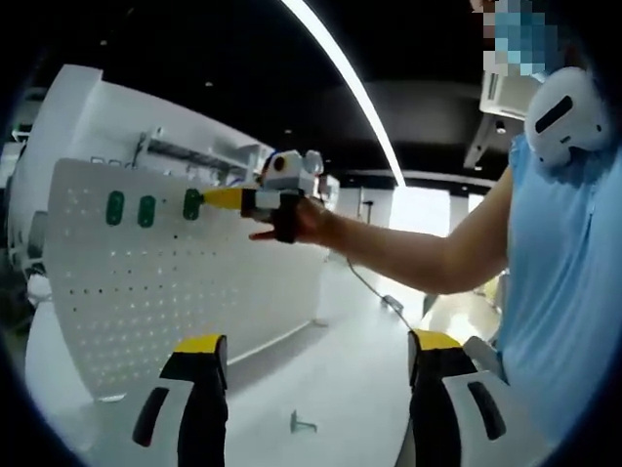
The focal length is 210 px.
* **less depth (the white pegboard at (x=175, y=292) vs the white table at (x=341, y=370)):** the white pegboard
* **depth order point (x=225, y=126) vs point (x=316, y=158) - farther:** point (x=225, y=126)
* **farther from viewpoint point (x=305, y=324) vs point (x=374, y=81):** point (x=374, y=81)
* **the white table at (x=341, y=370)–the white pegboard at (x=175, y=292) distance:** 39 cm
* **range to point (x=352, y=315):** 77 cm
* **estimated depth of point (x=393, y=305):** 88 cm
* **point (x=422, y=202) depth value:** 500 cm
